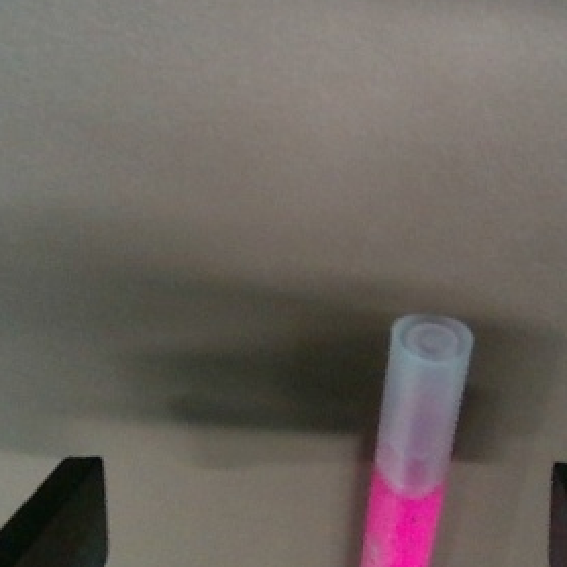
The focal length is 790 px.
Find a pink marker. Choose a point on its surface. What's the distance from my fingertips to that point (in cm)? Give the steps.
Where the fingertips would meet: pixel (327, 513), depth: about 16.4 cm
Pink marker: pixel (402, 545), depth: about 16.9 cm
Forward = object depth - fingertip depth = 16.9 - 16.4 = 0.5 cm
Right of the fingertips: about 1.6 cm
Down from the fingertips: about 0.9 cm
Straight-line distance = sqrt(forward^2 + right^2 + down^2) = sqrt(0.5^2 + 1.6^2 + 0.9^2) = 1.9 cm
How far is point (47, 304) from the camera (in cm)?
15.1
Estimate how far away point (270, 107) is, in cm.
13.0
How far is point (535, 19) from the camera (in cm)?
12.2
